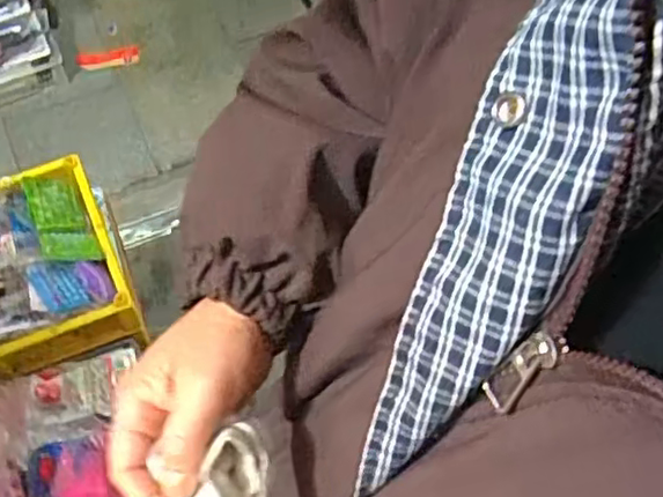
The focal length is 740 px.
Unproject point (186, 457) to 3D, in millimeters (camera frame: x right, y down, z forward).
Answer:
(-68, 99, 343)

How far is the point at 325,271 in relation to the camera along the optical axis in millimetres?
371

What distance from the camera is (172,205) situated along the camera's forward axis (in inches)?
60.46

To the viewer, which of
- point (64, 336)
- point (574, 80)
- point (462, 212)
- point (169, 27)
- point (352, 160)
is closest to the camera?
point (574, 80)

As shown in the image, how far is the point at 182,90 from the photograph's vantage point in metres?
1.910

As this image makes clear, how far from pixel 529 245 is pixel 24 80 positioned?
1.675 metres

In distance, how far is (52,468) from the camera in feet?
2.607

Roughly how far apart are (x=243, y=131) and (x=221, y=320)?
10.5cm

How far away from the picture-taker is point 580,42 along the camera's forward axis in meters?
0.200

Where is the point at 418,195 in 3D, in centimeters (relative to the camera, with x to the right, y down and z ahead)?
(4.0, -2.4, 35.3)

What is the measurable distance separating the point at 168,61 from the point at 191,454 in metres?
1.682

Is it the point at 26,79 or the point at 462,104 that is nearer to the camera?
the point at 462,104

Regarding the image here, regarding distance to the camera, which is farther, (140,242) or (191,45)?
(191,45)

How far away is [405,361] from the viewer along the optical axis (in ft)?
0.841

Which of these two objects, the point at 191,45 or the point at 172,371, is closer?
the point at 172,371

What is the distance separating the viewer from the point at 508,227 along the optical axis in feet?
0.726

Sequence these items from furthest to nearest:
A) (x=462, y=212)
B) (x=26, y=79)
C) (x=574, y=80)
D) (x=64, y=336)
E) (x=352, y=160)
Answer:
(x=26, y=79) > (x=64, y=336) > (x=352, y=160) > (x=462, y=212) > (x=574, y=80)

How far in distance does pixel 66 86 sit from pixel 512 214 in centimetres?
169.5

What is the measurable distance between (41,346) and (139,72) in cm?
98.5

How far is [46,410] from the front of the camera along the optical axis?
3.347ft

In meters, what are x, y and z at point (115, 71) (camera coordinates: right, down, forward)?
(-0.525, -0.431, 1.766)

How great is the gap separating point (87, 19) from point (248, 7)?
1.453 feet

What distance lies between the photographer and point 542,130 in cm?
21.9
